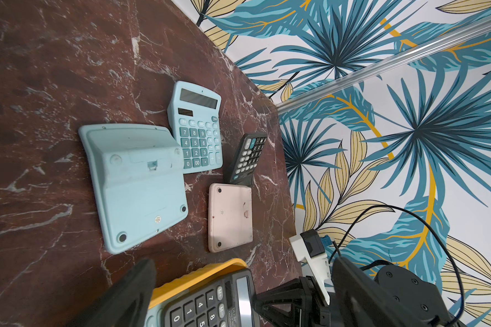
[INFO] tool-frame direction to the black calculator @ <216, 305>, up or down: down
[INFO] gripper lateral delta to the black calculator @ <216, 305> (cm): 4 to the left
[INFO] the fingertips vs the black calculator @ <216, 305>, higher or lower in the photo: higher
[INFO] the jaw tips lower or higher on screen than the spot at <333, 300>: higher
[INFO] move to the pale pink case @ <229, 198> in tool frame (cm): 3 to the left / 15 down / 25 forward
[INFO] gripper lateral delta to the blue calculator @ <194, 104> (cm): 9 to the left
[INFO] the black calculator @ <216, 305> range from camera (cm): 26
